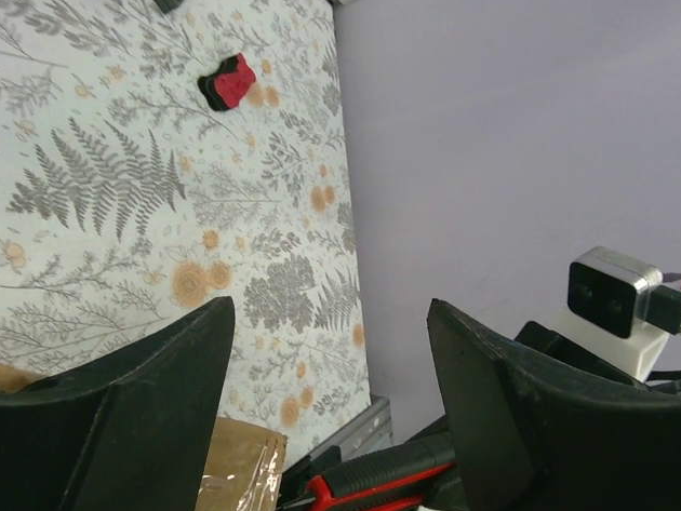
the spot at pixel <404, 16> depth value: 74.2 cm
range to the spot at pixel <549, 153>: 64.0 cm
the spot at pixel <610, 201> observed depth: 60.5 cm
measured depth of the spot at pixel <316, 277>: 61.3 cm
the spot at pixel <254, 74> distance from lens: 50.1 cm
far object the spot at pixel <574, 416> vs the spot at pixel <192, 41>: the spot at pixel <192, 41>
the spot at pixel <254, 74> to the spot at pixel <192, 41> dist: 7.9 cm
